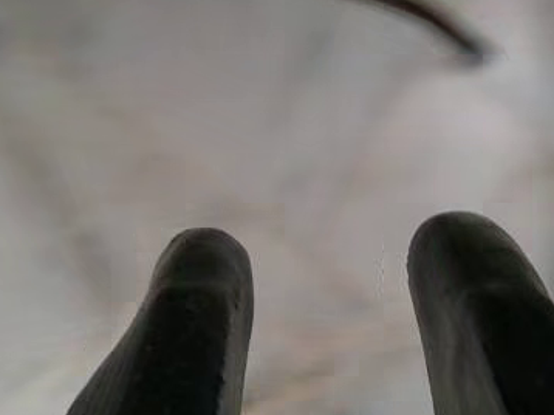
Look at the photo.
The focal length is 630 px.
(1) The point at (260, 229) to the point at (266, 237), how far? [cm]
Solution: It comes to 1.2cm.
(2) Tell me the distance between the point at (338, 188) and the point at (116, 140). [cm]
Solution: Roughly 27.4cm in a straight line.
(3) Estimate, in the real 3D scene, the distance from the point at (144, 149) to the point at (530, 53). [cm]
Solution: Estimated: 48.3cm.
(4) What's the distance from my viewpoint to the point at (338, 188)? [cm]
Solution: About 71.6cm from the camera.
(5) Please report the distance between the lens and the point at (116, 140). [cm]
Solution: Estimated at 76.6cm.
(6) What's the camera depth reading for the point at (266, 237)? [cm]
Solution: Estimated at 70.9cm.
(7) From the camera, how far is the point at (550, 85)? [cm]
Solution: Roughly 76.0cm from the viewpoint.
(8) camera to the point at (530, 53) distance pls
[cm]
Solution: 76.7cm from the camera.
